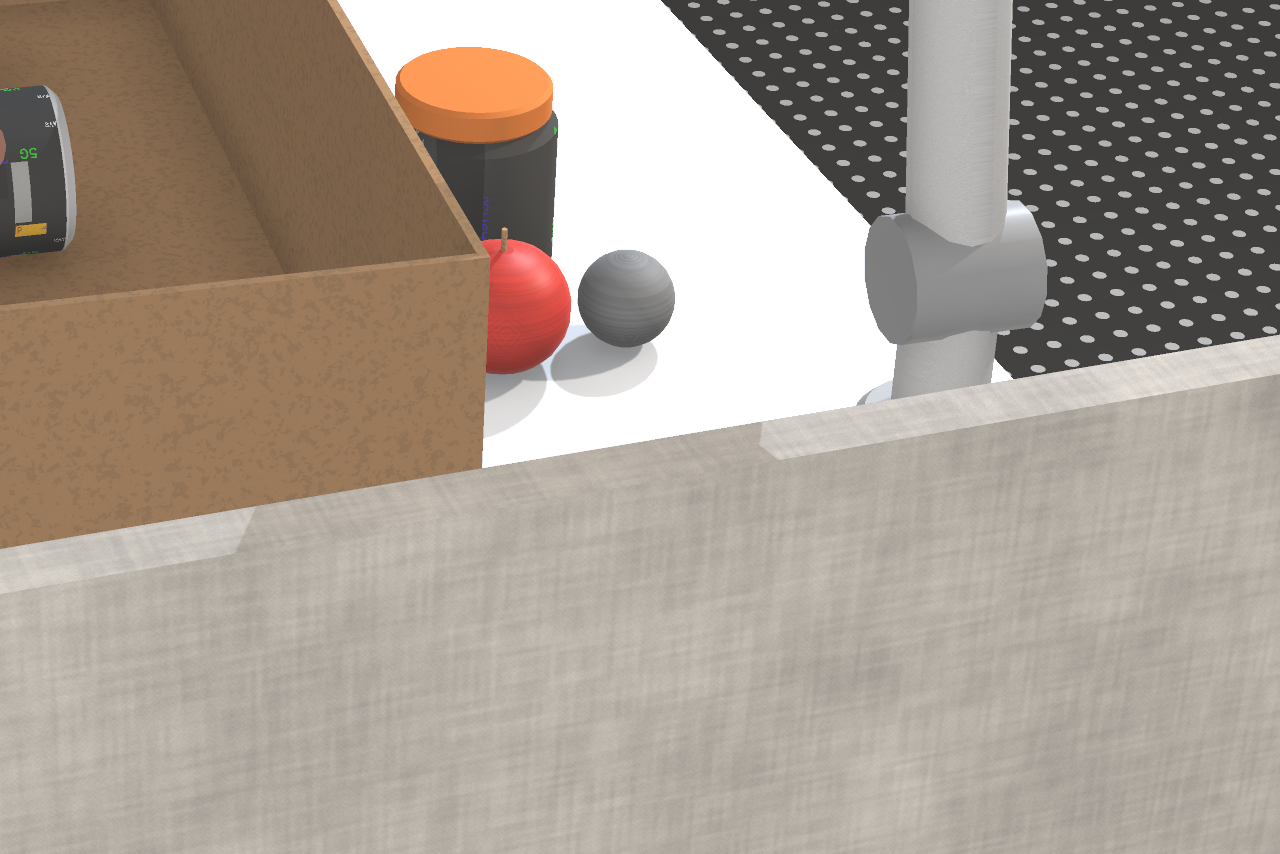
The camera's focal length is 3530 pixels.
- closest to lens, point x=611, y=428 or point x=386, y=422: point x=386, y=422
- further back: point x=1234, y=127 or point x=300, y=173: point x=1234, y=127
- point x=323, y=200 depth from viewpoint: 5 ft
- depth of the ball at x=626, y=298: 5 ft
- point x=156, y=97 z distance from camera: 6 ft
